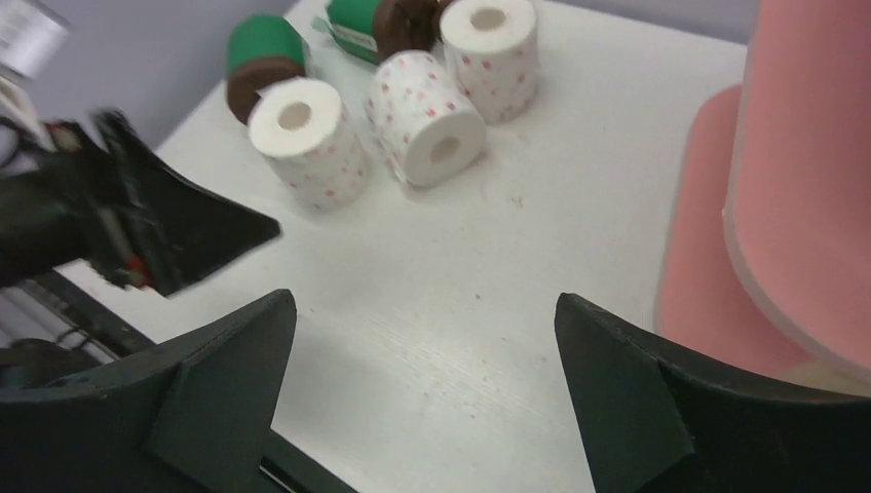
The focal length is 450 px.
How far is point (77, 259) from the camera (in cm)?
24.6
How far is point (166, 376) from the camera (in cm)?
7.8
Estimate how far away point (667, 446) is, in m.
0.079
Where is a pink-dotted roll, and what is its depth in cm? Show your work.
Location: (488, 26)
Edges: (446, 63), (538, 59)
Size in pixels = √((538 − 446)² + (63 − 59)²) = 92 px
Actual size ≈ 10.9 cm
Depth = focal length × actual size / size in pixels = 450 × 10.9 / 92 = 53.3 cm
